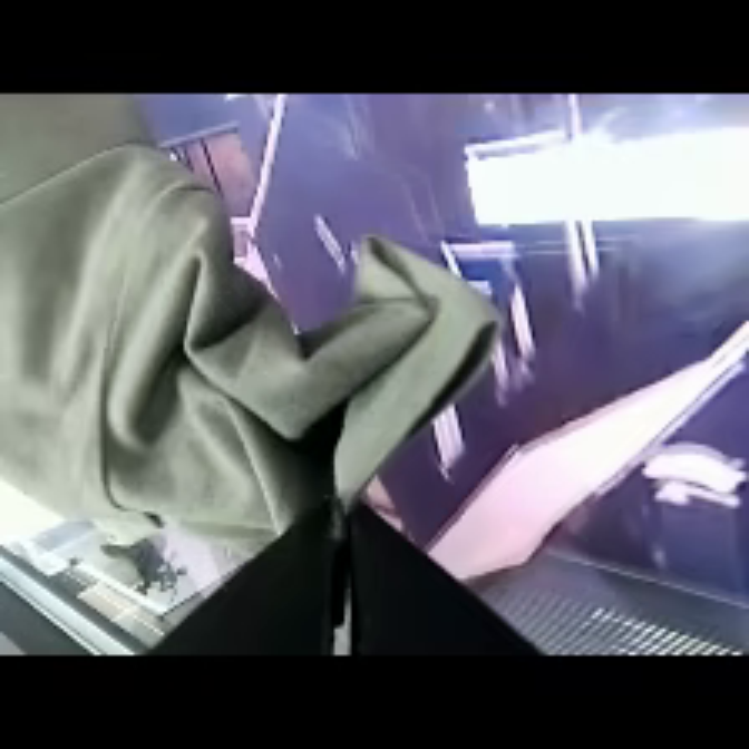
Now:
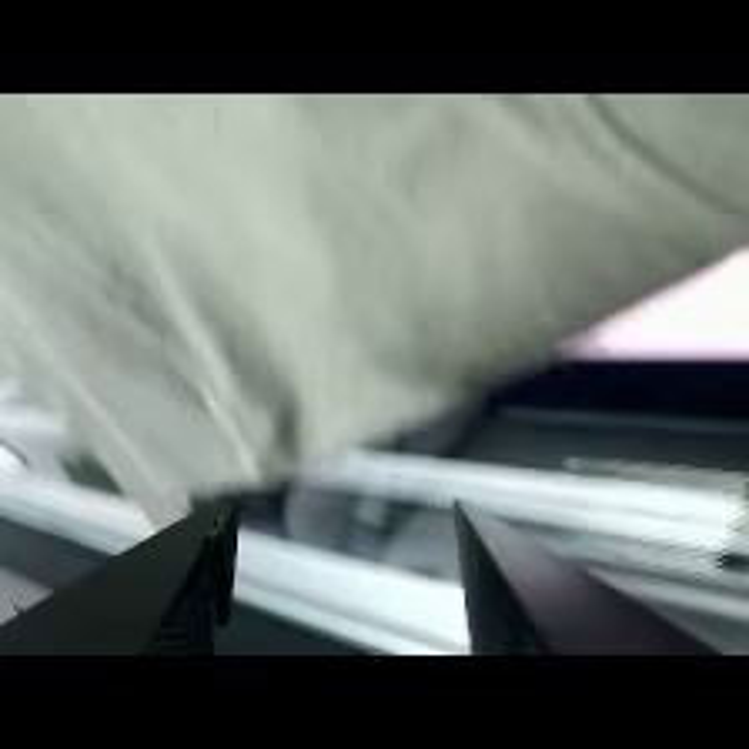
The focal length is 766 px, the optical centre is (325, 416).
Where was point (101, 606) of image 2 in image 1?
on the gripper
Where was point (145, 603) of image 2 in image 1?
on the gripper
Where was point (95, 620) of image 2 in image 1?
on the gripper
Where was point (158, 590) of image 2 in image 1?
on the gripper
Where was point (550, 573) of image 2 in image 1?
on the gripper
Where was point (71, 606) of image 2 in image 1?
on the gripper
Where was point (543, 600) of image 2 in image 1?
on the gripper
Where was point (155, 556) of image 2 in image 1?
on the gripper
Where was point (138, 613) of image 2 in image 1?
on the gripper
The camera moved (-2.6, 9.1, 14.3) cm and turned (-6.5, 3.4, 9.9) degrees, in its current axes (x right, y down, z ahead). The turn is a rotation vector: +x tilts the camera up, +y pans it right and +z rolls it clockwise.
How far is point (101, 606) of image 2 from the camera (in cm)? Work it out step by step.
Same point in image 1: it moves with the camera, so can't triangulate
Estimated depth ≈ 13.7 cm
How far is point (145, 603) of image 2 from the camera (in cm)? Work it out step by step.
Same point in image 1: it moves with the camera, so can't triangulate
Estimated depth ≈ 15.2 cm
